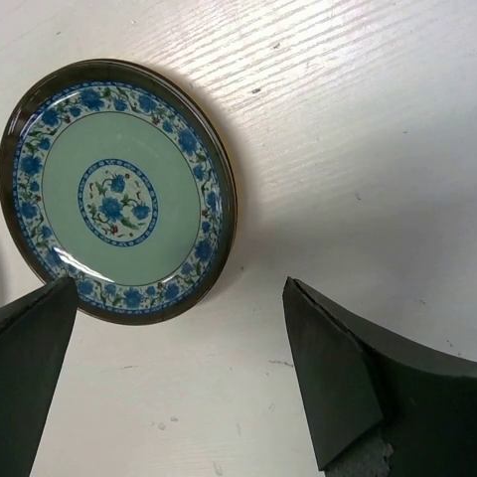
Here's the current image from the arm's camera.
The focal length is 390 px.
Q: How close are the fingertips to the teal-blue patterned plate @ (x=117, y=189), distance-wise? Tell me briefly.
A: Distance from the claw tips to the teal-blue patterned plate @ (x=117, y=189) is estimated at 0.102 m.
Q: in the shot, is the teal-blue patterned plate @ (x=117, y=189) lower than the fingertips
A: No.
